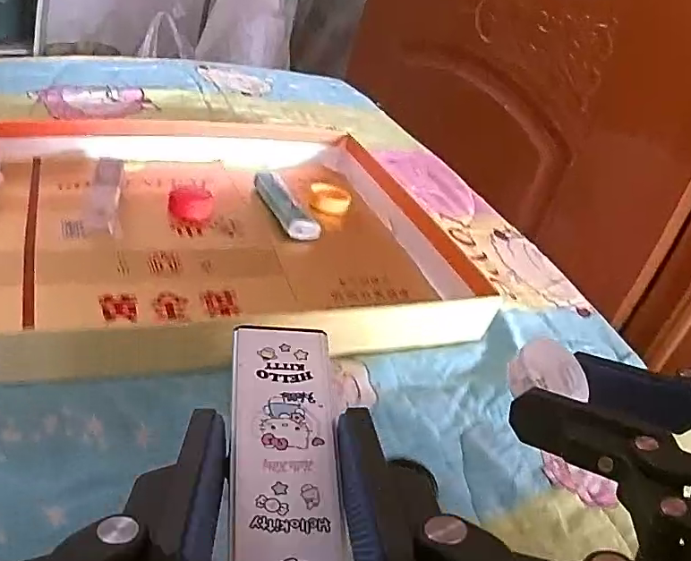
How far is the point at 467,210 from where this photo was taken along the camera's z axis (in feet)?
1.654

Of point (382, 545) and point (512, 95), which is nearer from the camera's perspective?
point (382, 545)

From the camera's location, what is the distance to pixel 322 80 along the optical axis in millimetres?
744

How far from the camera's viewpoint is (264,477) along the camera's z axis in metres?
0.113

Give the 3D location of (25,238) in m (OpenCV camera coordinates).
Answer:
(-0.183, -0.025, 0.278)

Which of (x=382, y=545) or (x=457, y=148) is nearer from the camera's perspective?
(x=382, y=545)

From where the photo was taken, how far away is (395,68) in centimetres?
106.8

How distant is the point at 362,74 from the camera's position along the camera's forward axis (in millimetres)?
1170

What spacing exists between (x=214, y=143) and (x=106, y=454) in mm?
288

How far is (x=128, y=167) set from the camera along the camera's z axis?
15.19 inches

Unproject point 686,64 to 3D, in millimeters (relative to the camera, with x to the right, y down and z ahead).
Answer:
(426, -260, 544)

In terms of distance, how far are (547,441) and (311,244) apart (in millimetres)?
233

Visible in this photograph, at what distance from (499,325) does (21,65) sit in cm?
58.6

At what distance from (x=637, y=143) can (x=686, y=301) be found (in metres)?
0.211

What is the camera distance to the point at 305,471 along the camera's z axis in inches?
4.57

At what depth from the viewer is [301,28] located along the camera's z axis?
1.701 m

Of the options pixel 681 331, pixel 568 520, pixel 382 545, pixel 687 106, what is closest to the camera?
pixel 382 545

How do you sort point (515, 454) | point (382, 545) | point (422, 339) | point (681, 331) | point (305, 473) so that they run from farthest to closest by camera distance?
point (681, 331) > point (422, 339) > point (515, 454) > point (305, 473) > point (382, 545)

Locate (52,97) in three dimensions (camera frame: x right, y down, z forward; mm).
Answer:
(-289, -186, 472)

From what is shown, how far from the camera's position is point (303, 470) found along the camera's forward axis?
0.116m

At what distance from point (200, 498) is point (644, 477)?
0.109m

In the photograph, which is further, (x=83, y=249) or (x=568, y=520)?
(x=83, y=249)

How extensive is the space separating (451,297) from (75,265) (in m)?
0.235
